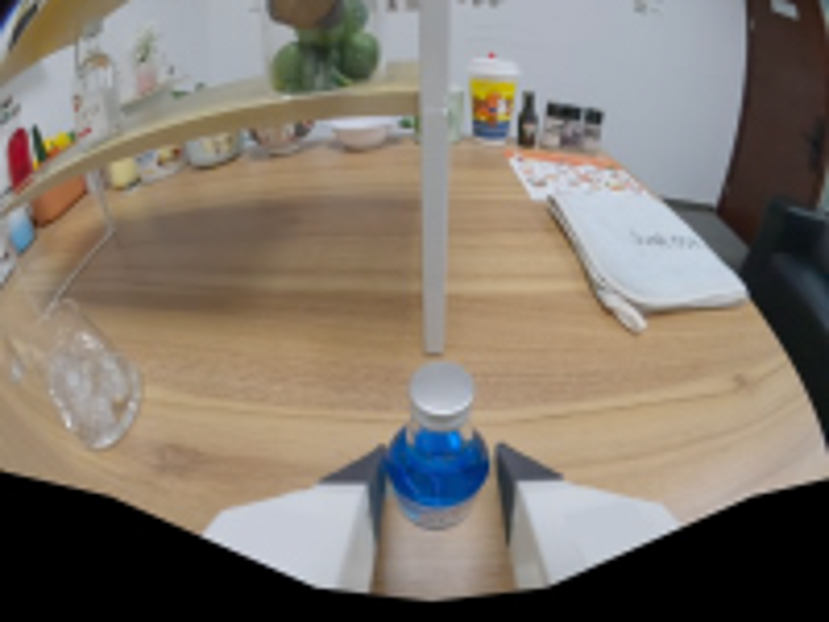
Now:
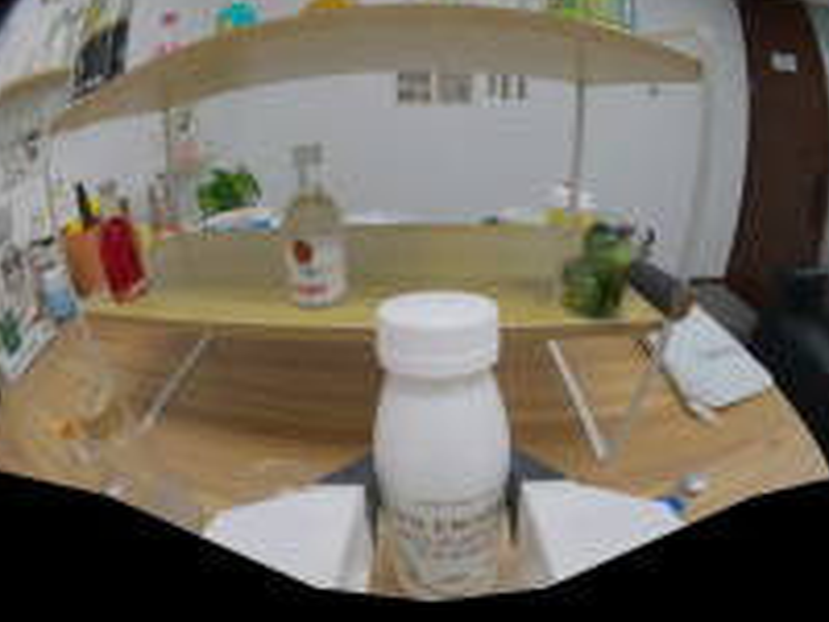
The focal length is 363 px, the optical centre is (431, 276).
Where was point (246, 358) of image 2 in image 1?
[129, 242]
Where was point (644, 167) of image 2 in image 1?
[629, 81]
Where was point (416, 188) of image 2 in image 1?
hidden
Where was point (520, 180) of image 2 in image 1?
hidden
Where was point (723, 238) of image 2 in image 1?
[715, 165]
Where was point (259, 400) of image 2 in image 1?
[122, 275]
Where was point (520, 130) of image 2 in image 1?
[492, 35]
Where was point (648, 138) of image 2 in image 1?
[634, 52]
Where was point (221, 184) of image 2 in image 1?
hidden
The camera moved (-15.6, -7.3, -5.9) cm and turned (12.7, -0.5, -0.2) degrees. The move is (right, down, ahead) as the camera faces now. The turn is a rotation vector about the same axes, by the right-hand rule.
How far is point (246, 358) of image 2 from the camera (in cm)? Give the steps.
In image 1: (129, 242)
Lens distortion: too large to triangulate
Depth ≈ 41.1 cm
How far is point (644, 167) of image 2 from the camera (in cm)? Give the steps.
In image 1: (629, 81)
Lens distortion: too large to triangulate
Depth ≈ 194.7 cm
